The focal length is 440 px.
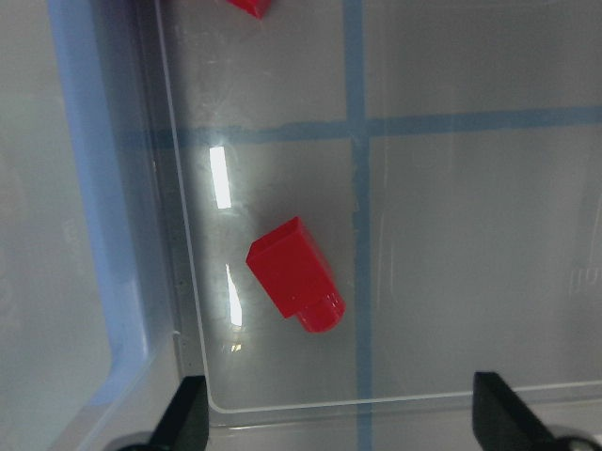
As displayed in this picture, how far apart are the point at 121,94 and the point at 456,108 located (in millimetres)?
168

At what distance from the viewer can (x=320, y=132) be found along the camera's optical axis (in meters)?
0.231

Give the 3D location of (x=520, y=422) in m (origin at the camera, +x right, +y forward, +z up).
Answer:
(0.056, 0.113, -0.051)

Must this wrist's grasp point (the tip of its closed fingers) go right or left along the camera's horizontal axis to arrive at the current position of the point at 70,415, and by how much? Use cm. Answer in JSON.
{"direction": "left", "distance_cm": 9.8}

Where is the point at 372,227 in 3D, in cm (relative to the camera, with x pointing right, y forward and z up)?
(3.9, 24.5, 0.0)

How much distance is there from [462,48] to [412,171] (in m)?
0.066

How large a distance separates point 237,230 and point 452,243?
122 millimetres

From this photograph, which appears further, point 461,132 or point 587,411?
point 587,411

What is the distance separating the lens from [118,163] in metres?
0.206

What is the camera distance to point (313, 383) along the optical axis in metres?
0.269

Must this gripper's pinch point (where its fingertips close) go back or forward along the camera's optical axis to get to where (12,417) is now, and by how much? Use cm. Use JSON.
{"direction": "back", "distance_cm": 2.9}

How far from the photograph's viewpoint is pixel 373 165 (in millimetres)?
236

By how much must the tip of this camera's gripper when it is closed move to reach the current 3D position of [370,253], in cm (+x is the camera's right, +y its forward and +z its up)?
(2.5, 8.8, 4.3)

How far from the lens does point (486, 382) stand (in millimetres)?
135

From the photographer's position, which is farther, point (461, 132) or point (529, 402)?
point (529, 402)

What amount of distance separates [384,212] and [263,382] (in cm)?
12.7

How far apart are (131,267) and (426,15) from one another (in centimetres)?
19.3

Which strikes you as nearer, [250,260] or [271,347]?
[250,260]

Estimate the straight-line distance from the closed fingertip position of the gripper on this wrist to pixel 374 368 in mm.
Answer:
115

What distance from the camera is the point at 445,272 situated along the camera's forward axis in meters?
0.253

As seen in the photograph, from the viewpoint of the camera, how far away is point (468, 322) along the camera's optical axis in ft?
0.857

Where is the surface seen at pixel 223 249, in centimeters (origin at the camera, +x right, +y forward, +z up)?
(-4.5, 24.5, -1.2)

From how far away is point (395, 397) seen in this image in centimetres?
27.3

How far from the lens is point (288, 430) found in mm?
276

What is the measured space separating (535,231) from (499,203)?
0.092 feet
